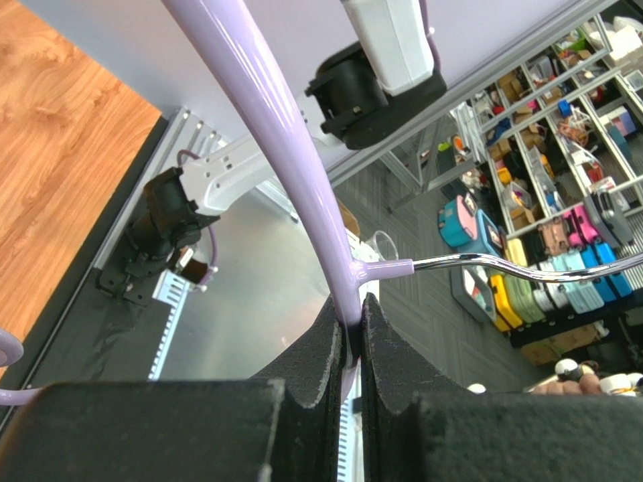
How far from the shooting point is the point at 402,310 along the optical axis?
110.33 inches

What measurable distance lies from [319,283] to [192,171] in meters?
0.443

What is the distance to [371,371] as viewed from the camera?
81 mm

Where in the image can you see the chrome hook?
(625, 264)

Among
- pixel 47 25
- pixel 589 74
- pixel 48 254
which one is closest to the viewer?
pixel 48 254

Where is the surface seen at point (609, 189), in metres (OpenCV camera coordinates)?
(2.577, -0.459, 3.672)

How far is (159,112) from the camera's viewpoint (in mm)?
794

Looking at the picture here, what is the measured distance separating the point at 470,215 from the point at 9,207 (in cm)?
393.3

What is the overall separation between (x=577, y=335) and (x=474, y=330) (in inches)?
40.78

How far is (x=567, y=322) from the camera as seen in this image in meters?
3.728

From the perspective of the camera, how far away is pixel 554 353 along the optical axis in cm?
393.7

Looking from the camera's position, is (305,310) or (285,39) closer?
(285,39)

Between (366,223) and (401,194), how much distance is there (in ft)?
2.370

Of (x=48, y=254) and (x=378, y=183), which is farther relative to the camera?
(x=378, y=183)

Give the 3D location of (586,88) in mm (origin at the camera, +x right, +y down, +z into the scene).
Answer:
(2769, -1603, 4319)

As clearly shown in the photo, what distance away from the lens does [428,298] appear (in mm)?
3171

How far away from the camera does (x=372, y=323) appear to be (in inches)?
4.26

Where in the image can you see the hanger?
(268, 131)

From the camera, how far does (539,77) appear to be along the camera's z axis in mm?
5261
